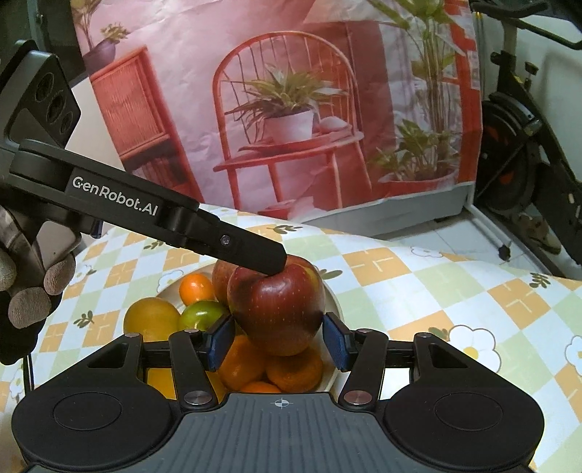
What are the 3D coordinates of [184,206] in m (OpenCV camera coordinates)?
(-0.033, -0.017, 0.090)

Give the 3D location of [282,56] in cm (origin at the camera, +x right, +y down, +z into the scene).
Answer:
(1.1, -52.9, 58.4)

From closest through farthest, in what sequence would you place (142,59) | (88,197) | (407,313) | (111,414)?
(111,414)
(88,197)
(407,313)
(142,59)

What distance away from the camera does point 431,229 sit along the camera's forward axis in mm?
1003

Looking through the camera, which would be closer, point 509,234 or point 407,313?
point 407,313

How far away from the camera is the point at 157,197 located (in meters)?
0.09

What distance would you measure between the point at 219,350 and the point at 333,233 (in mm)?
257

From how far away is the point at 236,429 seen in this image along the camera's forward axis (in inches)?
1.87

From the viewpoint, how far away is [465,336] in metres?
0.17

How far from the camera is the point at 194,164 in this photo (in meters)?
0.74

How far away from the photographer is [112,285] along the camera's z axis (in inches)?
13.48

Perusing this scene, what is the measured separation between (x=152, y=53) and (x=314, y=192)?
0.65 metres

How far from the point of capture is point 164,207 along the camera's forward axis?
0.09m

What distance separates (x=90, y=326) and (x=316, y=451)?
0.35 meters

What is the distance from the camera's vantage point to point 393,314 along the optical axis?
210mm

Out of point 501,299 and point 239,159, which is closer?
point 501,299

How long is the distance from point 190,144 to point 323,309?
716 millimetres

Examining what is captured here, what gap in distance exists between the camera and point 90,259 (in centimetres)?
43.1

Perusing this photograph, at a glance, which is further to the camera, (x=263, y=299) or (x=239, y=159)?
(x=239, y=159)

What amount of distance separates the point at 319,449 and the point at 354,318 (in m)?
0.19

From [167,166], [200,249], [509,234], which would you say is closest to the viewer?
[200,249]

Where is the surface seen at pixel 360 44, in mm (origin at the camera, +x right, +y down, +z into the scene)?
(231, -590, 569)

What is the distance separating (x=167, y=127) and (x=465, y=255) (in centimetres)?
109.7
